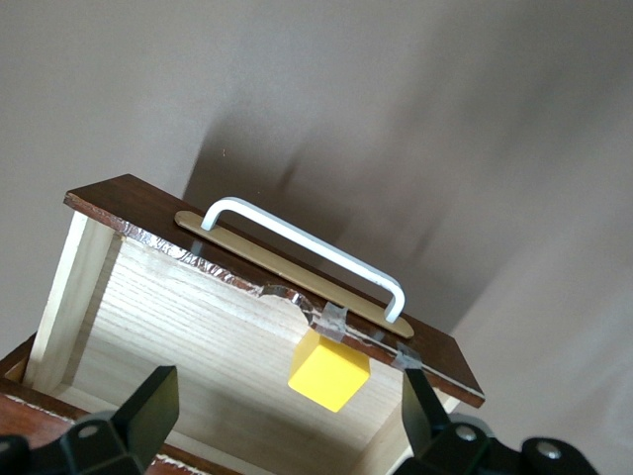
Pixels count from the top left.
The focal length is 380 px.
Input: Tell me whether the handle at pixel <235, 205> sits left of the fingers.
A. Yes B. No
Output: A.
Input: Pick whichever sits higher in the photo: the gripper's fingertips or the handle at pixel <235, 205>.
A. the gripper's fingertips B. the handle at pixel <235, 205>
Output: B.
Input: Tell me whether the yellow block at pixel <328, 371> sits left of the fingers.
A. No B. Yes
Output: A.
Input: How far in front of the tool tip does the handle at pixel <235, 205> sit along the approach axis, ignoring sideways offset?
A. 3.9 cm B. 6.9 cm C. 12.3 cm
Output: C.
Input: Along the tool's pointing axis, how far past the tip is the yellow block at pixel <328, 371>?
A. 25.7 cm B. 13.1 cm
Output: B.
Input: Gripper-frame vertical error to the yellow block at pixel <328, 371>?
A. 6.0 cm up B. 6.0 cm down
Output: B.
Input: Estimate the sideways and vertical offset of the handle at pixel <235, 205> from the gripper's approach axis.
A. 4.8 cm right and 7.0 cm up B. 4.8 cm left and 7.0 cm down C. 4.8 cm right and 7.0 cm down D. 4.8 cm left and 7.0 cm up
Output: D.
